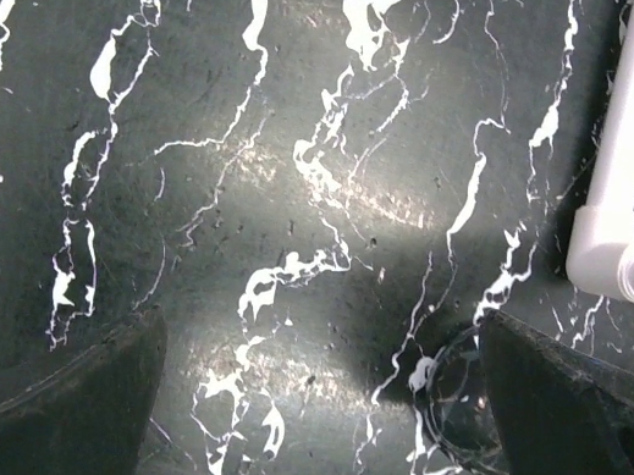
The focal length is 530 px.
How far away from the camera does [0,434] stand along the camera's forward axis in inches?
2.92

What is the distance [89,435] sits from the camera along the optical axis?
102mm

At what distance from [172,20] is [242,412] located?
0.20m

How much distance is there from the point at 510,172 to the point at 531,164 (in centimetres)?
1.6

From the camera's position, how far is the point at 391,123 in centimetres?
28.3

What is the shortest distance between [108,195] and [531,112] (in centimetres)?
23.6

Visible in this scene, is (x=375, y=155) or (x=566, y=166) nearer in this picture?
(x=375, y=155)

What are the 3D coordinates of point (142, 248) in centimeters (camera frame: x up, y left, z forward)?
(-0.5, 8.3, 25.2)

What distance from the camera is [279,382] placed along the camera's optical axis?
0.28 metres

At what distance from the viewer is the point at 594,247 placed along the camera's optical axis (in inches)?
11.68

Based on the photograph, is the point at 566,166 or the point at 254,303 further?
the point at 566,166

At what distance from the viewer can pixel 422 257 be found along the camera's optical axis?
11.56 inches

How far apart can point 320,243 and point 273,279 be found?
31 millimetres

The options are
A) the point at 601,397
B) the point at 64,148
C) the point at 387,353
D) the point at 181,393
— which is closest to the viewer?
the point at 601,397

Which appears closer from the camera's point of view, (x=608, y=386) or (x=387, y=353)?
(x=608, y=386)

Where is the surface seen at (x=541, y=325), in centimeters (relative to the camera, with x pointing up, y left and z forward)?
(-5.4, -13.9, 32.0)

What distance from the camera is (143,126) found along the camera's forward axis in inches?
9.78

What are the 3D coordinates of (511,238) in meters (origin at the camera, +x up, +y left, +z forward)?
(-0.001, -0.115, 0.309)

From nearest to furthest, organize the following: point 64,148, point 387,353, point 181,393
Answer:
point 64,148
point 181,393
point 387,353

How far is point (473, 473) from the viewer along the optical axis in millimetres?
314

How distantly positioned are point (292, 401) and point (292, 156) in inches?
5.03

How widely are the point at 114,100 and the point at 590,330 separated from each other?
307 mm

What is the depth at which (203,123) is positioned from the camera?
0.839ft
